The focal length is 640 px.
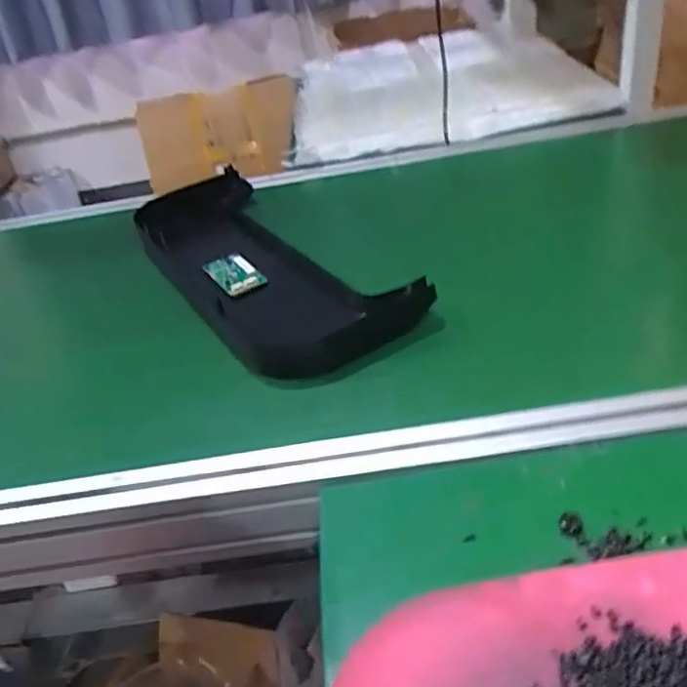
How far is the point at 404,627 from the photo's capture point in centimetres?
37.7

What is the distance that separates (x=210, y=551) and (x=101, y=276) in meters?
0.636

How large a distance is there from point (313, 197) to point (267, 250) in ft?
0.972

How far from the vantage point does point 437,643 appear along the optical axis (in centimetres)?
36.6

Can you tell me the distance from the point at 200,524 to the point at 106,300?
62.0cm

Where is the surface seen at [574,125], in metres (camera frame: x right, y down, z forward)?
(0.382, -0.361, 1.056)

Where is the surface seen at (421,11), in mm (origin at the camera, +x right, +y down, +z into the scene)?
(314, -1345, 2581)

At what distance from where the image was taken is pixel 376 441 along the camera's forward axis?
52.1cm

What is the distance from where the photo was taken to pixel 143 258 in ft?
3.321

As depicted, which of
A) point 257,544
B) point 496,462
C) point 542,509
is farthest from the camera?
point 257,544

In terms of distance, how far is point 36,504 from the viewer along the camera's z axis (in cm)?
51.8

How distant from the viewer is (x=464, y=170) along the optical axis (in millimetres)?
1035

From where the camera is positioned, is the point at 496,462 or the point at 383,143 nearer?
the point at 496,462

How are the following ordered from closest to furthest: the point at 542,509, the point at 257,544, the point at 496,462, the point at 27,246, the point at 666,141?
1. the point at 542,509
2. the point at 496,462
3. the point at 257,544
4. the point at 666,141
5. the point at 27,246

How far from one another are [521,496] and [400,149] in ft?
2.450

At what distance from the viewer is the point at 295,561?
118.3cm

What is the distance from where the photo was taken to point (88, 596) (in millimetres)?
1188

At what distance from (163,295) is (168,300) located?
0.038 feet

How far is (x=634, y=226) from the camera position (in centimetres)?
103.9

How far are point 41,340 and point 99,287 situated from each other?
137 mm

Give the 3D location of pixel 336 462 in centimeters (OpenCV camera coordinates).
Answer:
(-0.6, 9.5, 51.2)

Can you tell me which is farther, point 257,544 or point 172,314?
point 172,314

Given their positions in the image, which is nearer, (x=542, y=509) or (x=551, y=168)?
(x=542, y=509)
